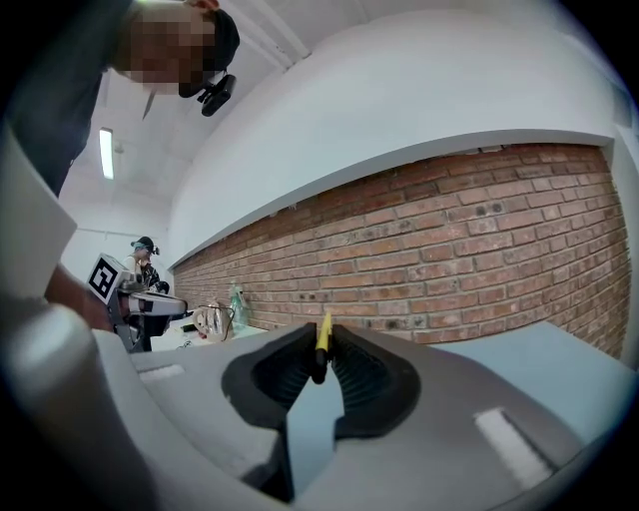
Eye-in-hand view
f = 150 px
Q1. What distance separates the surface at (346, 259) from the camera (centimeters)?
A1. 60.3 centimeters

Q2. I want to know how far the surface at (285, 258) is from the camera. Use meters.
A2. 0.768 meters

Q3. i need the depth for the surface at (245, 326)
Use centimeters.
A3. 86.2 centimeters

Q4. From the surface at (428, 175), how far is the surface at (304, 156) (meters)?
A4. 0.499 meters

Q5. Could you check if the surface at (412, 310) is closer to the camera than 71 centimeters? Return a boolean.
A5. True

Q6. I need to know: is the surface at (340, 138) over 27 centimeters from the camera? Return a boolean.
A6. True

